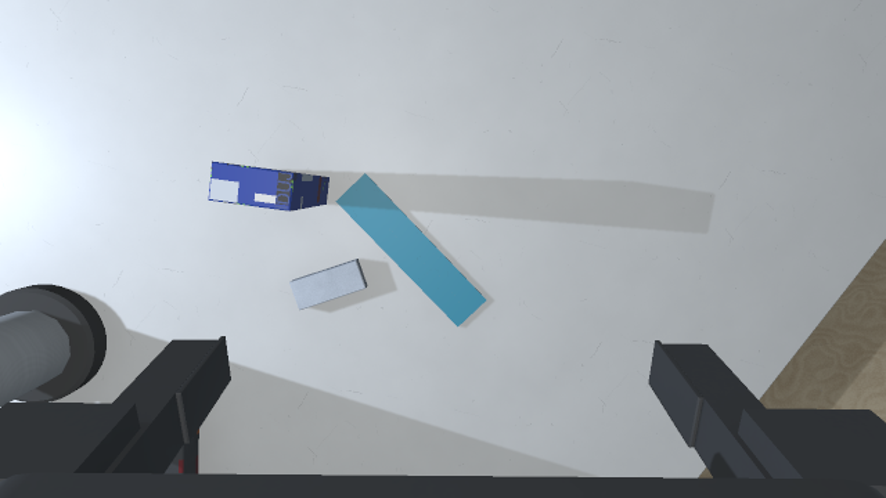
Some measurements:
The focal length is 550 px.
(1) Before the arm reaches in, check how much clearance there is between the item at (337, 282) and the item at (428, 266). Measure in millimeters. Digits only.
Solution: 19
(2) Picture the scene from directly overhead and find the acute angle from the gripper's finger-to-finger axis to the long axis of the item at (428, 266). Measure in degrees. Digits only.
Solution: 46
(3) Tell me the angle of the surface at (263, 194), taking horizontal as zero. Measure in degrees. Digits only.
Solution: 0
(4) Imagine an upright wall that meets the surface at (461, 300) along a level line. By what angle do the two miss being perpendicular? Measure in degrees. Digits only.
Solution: 0
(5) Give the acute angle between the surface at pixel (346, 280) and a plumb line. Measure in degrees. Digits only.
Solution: 90
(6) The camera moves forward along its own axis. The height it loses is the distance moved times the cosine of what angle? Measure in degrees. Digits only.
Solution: 7
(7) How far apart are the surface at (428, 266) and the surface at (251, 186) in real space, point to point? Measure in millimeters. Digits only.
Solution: 173
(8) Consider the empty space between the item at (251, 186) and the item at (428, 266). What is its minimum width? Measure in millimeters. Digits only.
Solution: 7
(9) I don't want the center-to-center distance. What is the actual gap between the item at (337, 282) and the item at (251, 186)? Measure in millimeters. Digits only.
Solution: 48
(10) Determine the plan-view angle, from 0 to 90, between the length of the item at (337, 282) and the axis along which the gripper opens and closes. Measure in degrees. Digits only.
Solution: 19
